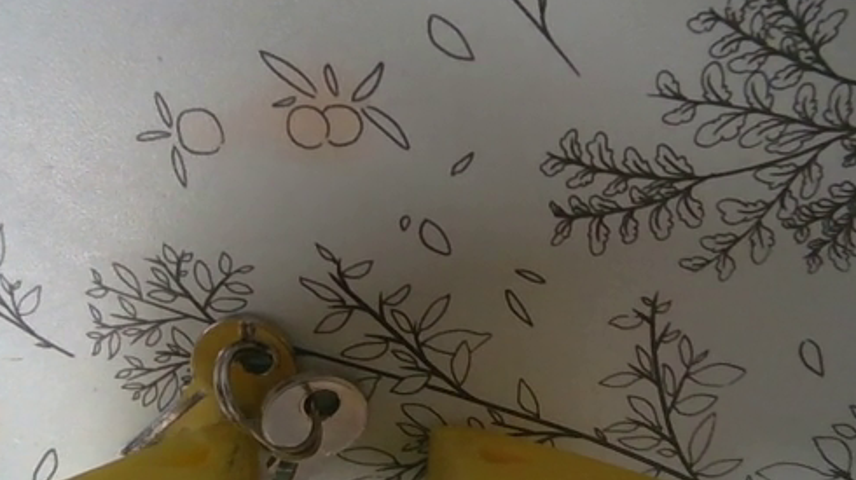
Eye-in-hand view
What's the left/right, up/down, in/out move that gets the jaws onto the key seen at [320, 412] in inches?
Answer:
0.1 inches to the left, 0.4 inches up and 0.1 inches back.
